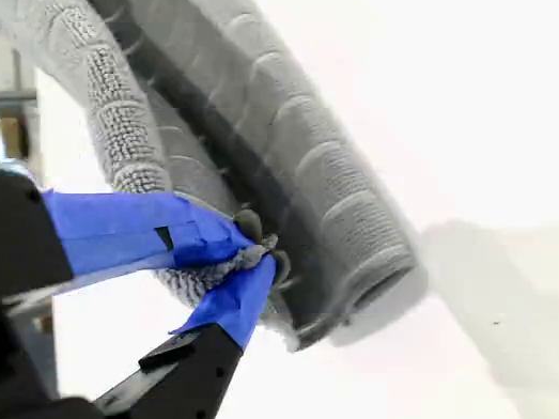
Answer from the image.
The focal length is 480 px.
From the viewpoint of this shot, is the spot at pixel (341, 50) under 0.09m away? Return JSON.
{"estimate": false}
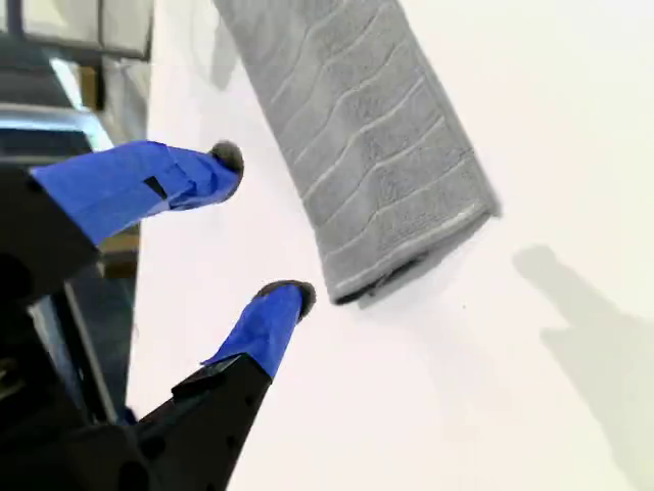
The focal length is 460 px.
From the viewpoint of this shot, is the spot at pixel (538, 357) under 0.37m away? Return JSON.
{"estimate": true}
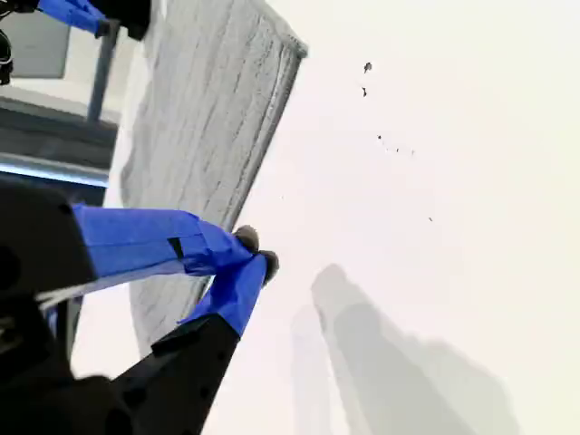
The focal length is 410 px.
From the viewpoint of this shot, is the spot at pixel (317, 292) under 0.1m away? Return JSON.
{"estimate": false}
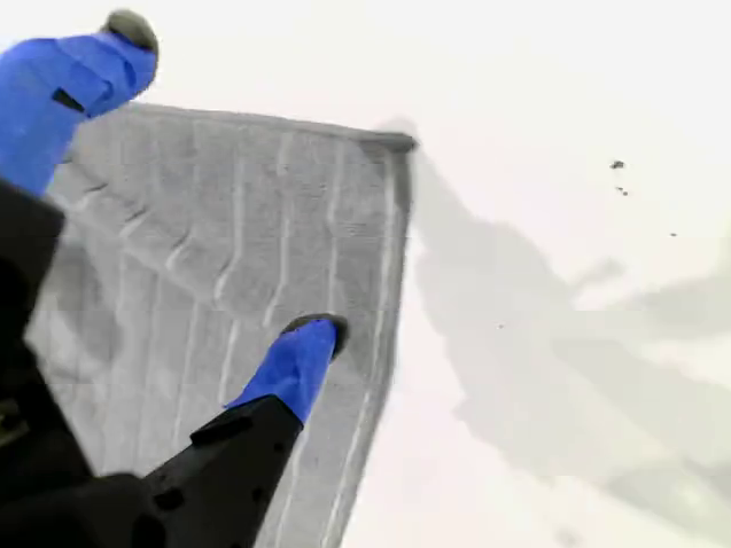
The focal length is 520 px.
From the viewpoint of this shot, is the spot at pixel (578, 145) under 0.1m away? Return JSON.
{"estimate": false}
